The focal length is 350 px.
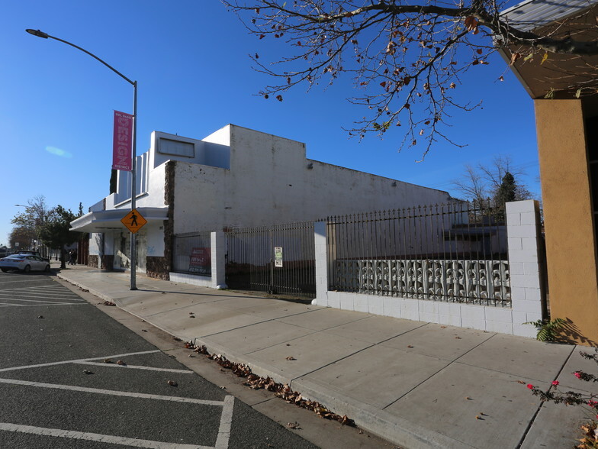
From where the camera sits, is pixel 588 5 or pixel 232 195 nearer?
pixel 588 5

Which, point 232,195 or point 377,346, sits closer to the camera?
point 377,346

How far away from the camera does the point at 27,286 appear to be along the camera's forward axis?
612 inches

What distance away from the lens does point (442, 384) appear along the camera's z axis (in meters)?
4.23

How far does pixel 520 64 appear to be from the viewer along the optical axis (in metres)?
5.08

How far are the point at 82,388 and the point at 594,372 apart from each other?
6523 mm

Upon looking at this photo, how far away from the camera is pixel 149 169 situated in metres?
21.1

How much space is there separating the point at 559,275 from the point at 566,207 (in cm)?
112

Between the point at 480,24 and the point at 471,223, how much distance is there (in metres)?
3.79

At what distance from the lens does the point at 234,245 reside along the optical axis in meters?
14.3

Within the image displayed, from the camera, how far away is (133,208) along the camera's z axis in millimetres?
13505

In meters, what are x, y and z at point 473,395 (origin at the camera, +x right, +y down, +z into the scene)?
(1.94, 1.90, 3.95)

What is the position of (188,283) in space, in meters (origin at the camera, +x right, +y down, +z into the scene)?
(-4.99, 2.65, 15.38)

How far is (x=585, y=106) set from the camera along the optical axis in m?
6.36

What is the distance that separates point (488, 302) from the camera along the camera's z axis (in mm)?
6650

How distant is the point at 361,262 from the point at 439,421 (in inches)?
215

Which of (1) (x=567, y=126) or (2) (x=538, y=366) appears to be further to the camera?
(1) (x=567, y=126)

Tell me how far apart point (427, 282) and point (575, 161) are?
132 inches

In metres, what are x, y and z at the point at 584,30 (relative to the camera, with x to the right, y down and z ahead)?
(3.63, -2.46, 4.57)

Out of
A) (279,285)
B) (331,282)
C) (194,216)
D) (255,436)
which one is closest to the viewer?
(255,436)

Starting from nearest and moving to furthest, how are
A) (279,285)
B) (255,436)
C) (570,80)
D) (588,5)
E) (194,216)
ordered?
(255,436) → (588,5) → (570,80) → (279,285) → (194,216)

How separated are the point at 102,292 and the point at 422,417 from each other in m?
13.2

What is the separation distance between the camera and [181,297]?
11612 millimetres
